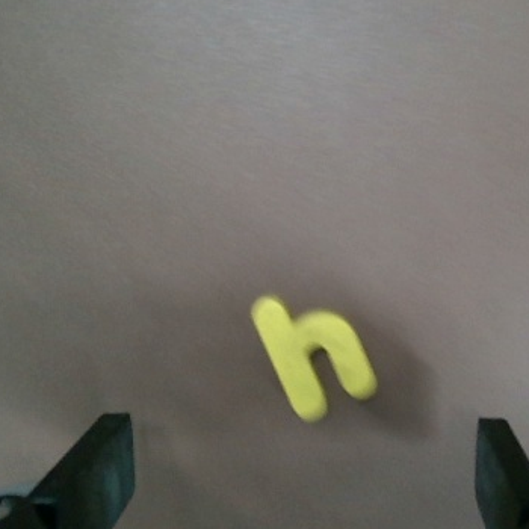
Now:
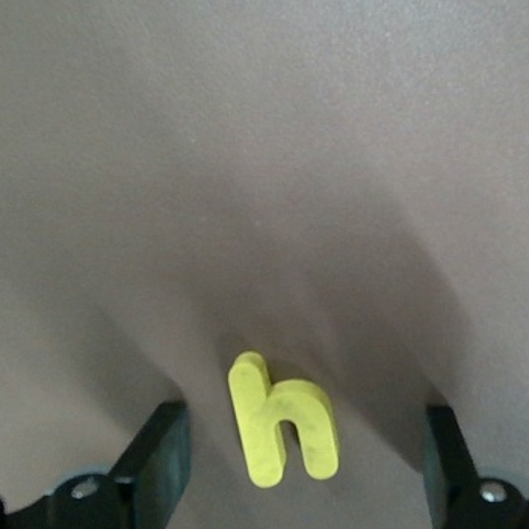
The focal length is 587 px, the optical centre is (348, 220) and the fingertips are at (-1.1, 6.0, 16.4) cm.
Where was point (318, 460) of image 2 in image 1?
[354, 377]
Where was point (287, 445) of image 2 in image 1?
[323, 374]
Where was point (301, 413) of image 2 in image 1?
[331, 338]
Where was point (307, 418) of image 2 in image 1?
[337, 341]
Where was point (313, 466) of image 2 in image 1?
[353, 387]
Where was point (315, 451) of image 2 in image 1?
[350, 370]
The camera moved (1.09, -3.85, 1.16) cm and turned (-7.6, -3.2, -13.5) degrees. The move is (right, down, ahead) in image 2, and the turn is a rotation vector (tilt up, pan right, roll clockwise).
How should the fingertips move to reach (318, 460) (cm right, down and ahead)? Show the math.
Match in image 1: (354, 377)
Lens distortion: small
With the camera's turn undone = (354, 377) rotated by (7.6, 3.2, 13.5) degrees = (359, 298)
Shift in y = 298 - 460 = -162 px
Pixels from centre = 298 - 220 = 78 px
Depth = (focal length * move down - pixels from centre * move ahead) / shift = (587 * (-3.85) - 78 * 1.16) / (-162) = (-2259.95 - 90.48) / (-162) = -2350.43 / (-162) = 14.5 cm
Right of the camera = (x - centre x) * depth / focal length = (318 - 348) * 14.5 / 587 = -0.7 cm
Down from the camera = (y - centre y) * depth / focal length = (460 - 220) * 14.5 / 587 = 5.9 cm
Offset = (right, down, depth) - fingertips = (-0.7, 5.9, 14.5) - (-1.1, 6.0, 16.4) = (0.4, -0.1, -1.9) cm
Would the fingertips close on that exact spot? yes
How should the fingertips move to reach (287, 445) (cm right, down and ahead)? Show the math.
Match in image 1: (323, 374)
Lens distortion: small
With the camera's turn undone = (323, 374) rotated by (7.6, 3.2, 13.5) degrees = (330, 288)
Shift in y = 288 - 445 = -157 px
Pixels from centre = 288 - 220 = 68 px
Depth = (focal length * move down - pixels from centre * move ahead) / shift = (587 * (-3.85) - 68 * 1.16) / (-157) = (-2259.95 - 78.88) / (-157) = -2338.83 / (-157) = 14.9 cm
Right of the camera = (x - centre x) * depth / focal length = (287 - 348) * 14.9 / 587 = -1.5 cm
Down from the camera = (y - centre y) * depth / focal length = (445 - 220) * 14.9 / 587 = 5.7 cm
Offset = (right, down, depth) - fingertips = (-1.5, 5.7, 14.9) - (-1.1, 6.0, 16.4) = (-0.4, -0.3, -1.5) cm
Would the fingertips close on that exact spot? yes
